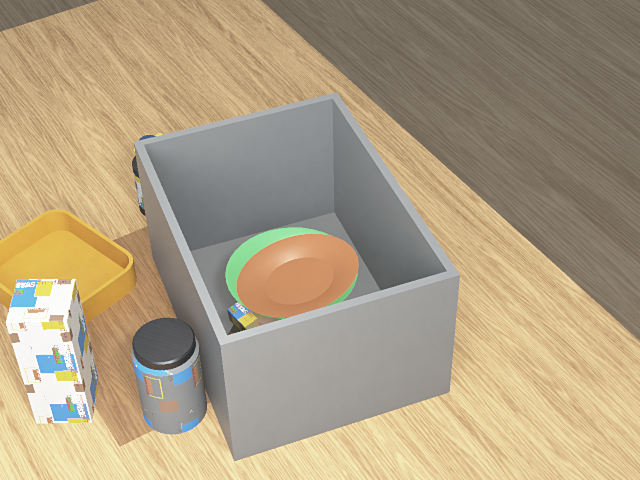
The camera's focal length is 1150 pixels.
Camera-wise, the jar located at 169,375 or the tray located at 67,257, which is closer?
the jar
what's the real distance the tray located at 67,257 to the jar located at 169,375
0.4 meters
Are the camera and the spot at pixel 137,92 separated by more than 5 meters? Reply YES or NO.
NO
distance camera the box located at 53,350
1.4 meters
